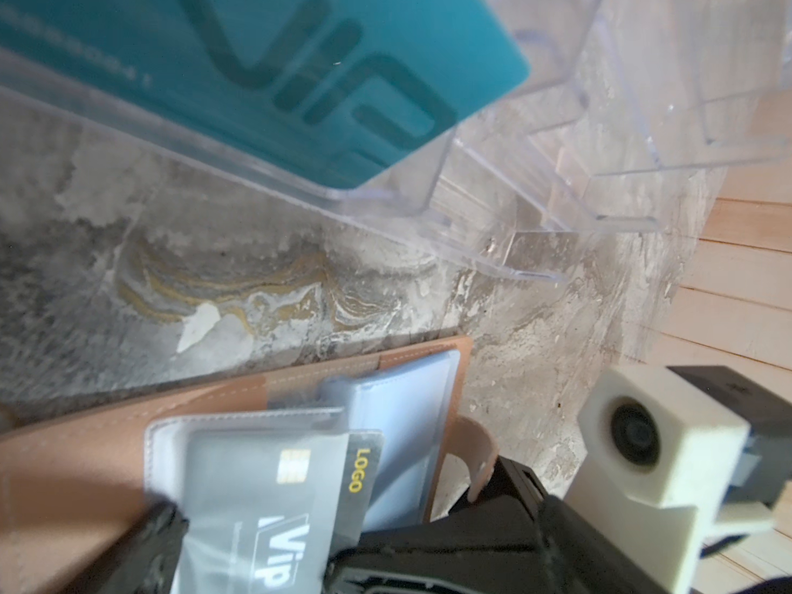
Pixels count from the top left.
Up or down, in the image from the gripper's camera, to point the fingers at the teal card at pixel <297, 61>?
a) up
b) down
a
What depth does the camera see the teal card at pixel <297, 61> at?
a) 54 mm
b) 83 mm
a
